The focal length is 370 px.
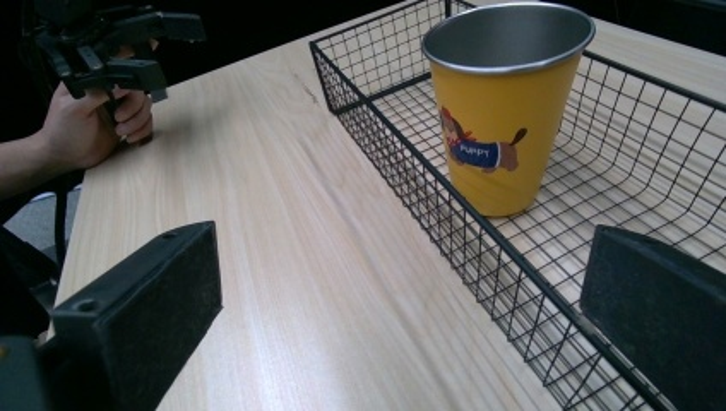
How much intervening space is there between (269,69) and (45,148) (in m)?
0.266

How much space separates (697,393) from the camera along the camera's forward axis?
61mm

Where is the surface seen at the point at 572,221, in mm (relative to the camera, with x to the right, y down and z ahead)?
(137, 11, 241)

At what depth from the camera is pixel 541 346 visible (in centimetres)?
19.3

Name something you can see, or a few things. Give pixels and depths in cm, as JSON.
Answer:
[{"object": "cup", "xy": [504, 103], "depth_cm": 18.2}]

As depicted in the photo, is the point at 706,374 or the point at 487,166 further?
the point at 487,166

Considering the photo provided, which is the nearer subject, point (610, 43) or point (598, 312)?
point (598, 312)

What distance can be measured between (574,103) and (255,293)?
0.311 m

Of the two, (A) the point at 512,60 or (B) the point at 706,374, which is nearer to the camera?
(B) the point at 706,374

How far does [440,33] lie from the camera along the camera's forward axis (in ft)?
0.735

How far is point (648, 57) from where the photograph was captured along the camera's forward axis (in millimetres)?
357

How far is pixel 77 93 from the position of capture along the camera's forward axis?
0.985 ft

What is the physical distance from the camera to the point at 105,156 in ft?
1.351

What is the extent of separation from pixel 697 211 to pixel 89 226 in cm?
47.1

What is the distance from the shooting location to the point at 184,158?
0.389 m

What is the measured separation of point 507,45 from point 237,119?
303 mm

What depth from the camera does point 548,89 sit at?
178mm

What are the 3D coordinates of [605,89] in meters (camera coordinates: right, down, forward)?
(0.221, -0.105, 0.336)
